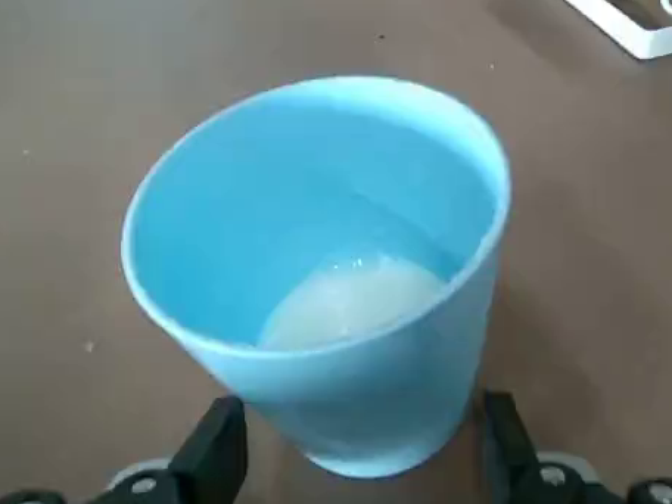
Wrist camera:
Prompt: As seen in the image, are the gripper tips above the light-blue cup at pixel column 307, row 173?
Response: no

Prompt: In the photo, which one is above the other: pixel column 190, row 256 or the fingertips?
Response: pixel column 190, row 256

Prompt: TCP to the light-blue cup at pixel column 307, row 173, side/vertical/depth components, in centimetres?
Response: 1.6 centimetres to the left / 6.5 centimetres up / 0.3 centimetres forward

